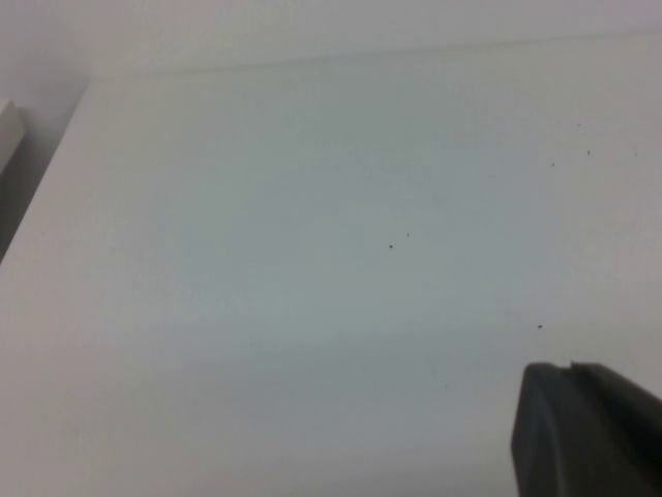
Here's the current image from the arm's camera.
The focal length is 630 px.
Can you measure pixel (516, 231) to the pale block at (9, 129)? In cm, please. 45.4 cm
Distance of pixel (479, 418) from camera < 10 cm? no
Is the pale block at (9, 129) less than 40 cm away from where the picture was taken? no
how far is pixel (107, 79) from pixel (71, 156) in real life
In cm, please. 12.6 cm
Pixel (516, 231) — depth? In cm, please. 37.8 cm
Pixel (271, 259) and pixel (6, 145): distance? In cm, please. 32.8 cm
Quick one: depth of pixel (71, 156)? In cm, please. 49.0 cm
